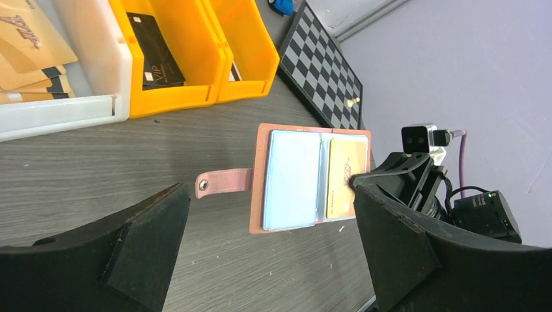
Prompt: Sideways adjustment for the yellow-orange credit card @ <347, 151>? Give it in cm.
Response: 8.3 to the right

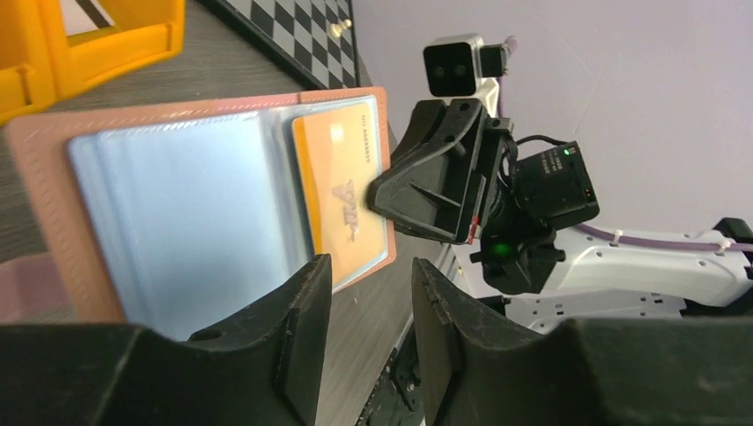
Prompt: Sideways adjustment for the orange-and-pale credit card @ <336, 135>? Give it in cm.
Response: 1.6 to the left

